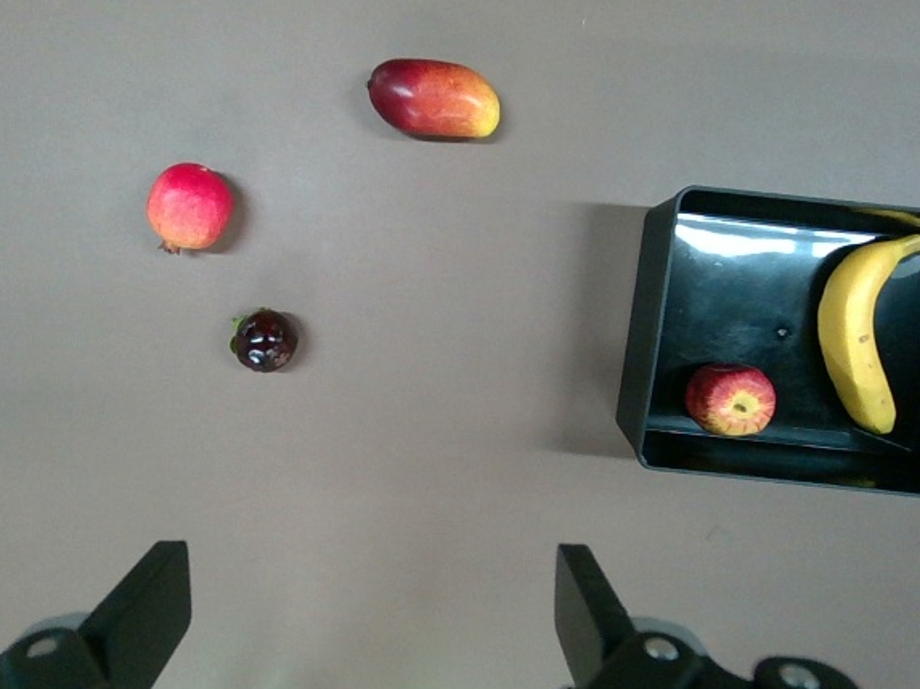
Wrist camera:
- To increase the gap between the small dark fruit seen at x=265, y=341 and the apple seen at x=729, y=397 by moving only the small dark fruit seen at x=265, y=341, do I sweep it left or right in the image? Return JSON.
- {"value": "left"}
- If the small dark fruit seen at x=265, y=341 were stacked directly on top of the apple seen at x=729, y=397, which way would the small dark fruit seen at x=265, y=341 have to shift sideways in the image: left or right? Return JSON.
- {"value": "right"}
